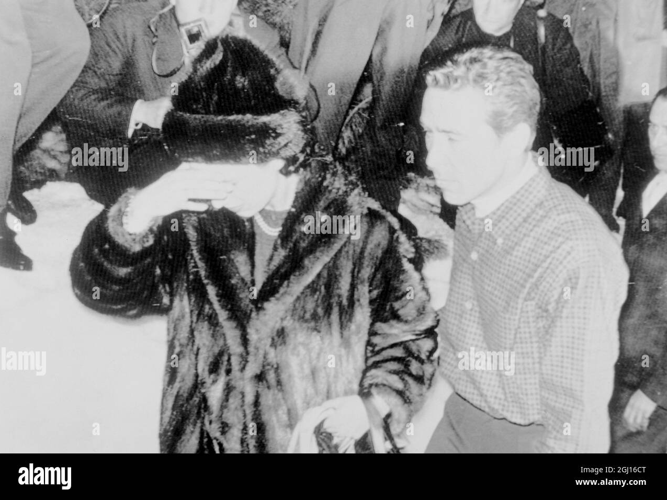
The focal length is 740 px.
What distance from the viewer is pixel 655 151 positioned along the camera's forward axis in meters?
2.31

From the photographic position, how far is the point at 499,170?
221 cm

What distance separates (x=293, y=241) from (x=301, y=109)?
15.9 inches

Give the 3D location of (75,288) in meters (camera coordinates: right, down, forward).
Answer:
(-0.81, 0.12, 2.32)

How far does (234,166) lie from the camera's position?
88.3 inches

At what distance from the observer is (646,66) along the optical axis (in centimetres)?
232

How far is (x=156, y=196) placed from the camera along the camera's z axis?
2.27m

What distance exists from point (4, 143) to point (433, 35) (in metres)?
1.40

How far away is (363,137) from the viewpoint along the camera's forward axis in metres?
2.31

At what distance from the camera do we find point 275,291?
2.23 meters

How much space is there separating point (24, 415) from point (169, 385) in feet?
1.65

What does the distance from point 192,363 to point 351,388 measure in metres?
0.50

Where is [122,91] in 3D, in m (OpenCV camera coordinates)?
(-0.66, -0.50, 2.30)

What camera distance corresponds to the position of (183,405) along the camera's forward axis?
228 centimetres

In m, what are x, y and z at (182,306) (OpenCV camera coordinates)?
(-0.47, 0.18, 2.27)

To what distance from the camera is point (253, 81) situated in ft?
7.19

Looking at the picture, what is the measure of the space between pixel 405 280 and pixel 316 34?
2.67 ft

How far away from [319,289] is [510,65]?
0.89 metres
